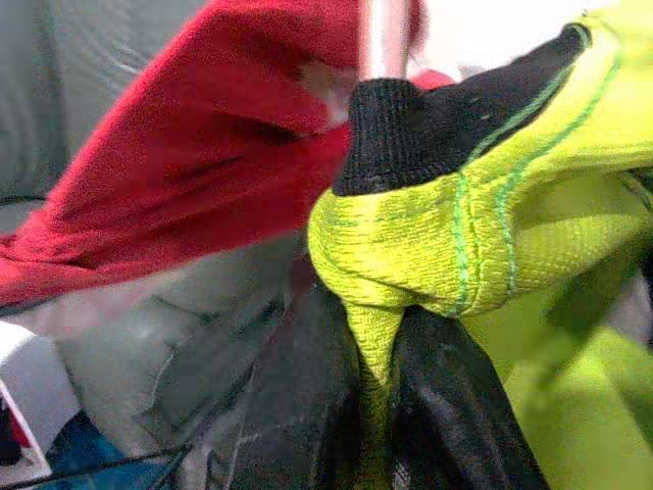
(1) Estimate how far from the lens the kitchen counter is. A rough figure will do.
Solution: There isn't a kitchen counter in this view.
(2) Can you tell how far point [400, 292] is from the camera? A rough figure will do.
Solution: About 7 cm.
(3) Where in the image can you see a black collar?
Solution: [429, 128]
